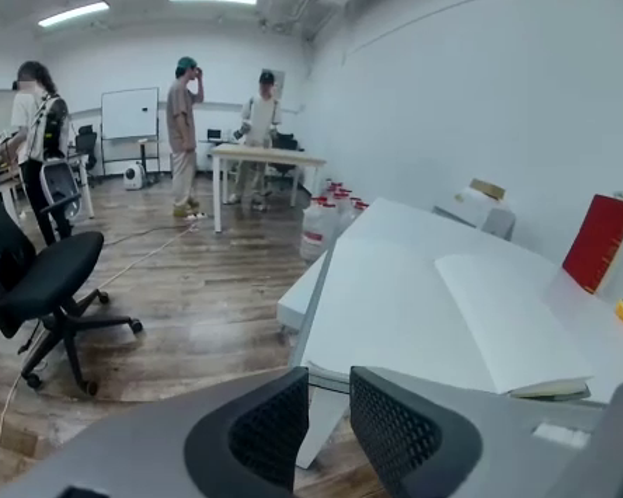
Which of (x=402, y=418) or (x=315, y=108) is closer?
(x=402, y=418)

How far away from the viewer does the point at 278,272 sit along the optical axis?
1.671 meters

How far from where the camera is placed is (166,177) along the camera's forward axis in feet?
13.251

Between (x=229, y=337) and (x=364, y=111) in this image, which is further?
(x=364, y=111)

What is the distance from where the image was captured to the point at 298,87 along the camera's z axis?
401.6 centimetres

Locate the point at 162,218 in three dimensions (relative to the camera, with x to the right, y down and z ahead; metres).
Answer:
(-1.771, -0.376, 2.277)

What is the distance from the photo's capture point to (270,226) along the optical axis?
242.4 centimetres

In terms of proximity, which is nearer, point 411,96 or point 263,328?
point 263,328

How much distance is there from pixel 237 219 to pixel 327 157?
61.13 inches

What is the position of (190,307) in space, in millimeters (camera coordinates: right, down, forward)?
(-750, 353, 1202)

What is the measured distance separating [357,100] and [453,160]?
1631mm

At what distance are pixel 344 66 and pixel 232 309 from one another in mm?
3233

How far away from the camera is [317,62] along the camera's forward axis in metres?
3.377

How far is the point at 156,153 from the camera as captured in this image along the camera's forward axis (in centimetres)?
387.6

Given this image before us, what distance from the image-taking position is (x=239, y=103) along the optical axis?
3.880 m

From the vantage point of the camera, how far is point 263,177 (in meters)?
3.123

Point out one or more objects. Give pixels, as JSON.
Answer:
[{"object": "black swivel chair", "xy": [24, 278]}]

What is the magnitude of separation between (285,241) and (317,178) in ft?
2.349
